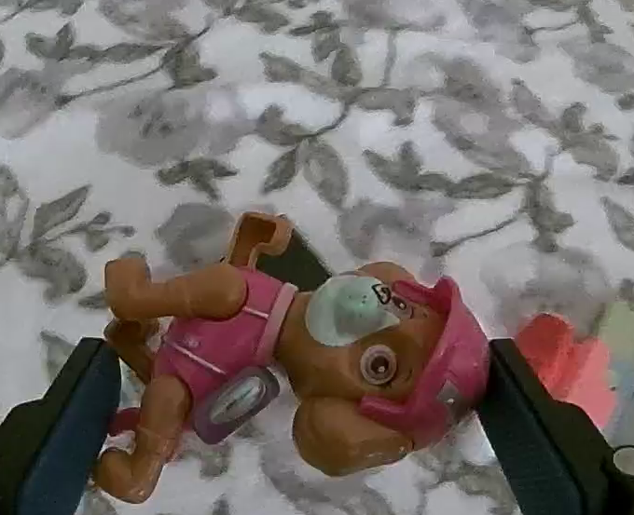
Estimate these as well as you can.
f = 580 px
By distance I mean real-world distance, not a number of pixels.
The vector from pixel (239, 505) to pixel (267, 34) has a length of 24.4 cm.
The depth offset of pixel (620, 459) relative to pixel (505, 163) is -22.0 cm.
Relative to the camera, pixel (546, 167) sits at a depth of 29.9 cm.
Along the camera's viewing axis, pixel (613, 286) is 27.5 cm out.
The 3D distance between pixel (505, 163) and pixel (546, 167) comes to 2.6 cm.
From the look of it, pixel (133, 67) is 28.4 cm from the camera.
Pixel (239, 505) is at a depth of 20.8 cm.
